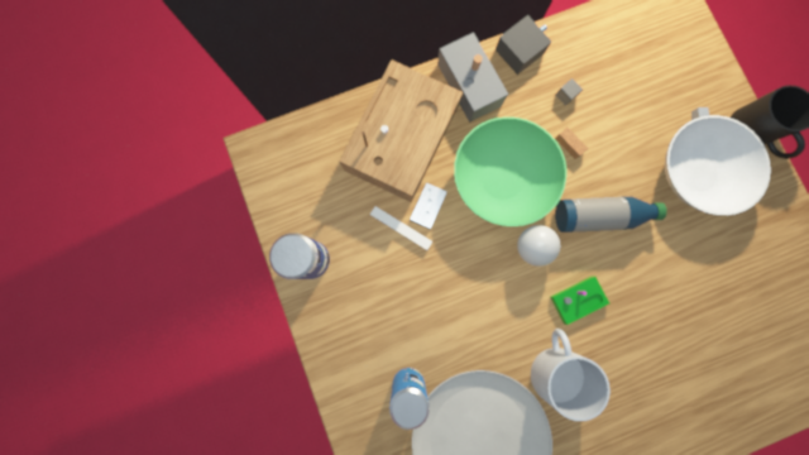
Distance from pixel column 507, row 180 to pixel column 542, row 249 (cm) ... 14.5 cm
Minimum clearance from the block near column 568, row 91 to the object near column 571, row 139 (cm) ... 4.7 cm
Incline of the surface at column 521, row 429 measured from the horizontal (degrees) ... 0 degrees
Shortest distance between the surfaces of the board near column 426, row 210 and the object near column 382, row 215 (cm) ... 1.2 cm
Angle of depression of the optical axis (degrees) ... 83 degrees
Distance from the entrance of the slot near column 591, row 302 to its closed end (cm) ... 0.5 cm
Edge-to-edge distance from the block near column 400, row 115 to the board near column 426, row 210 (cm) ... 0.9 cm
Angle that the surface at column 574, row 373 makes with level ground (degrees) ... 1 degree
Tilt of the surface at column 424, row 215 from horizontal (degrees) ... 0 degrees
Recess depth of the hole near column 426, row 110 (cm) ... 0.6 cm
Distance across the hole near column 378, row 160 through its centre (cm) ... 1.6 cm
